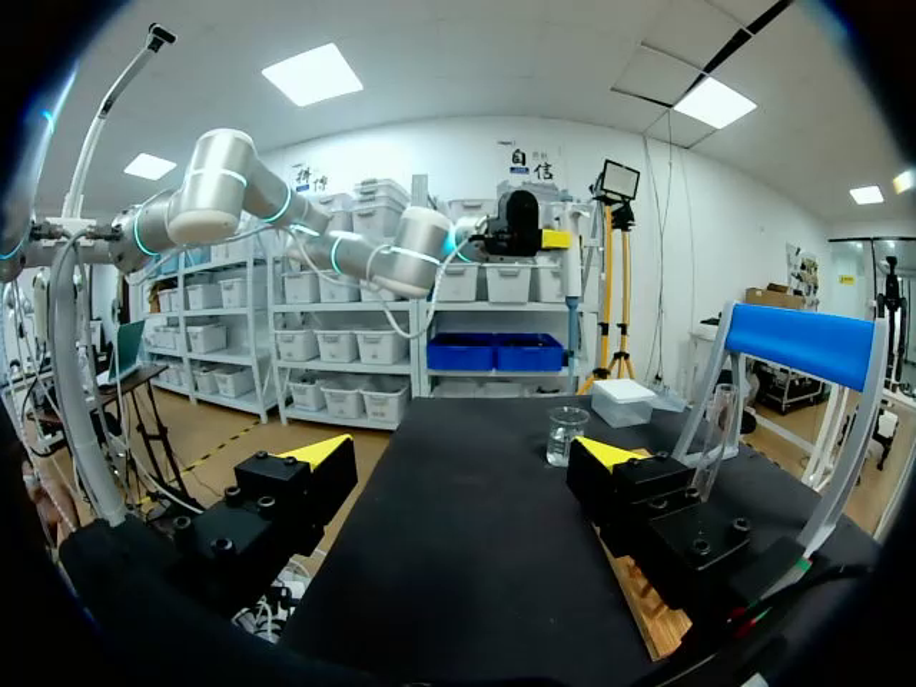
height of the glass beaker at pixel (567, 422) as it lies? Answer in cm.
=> 8.0 cm
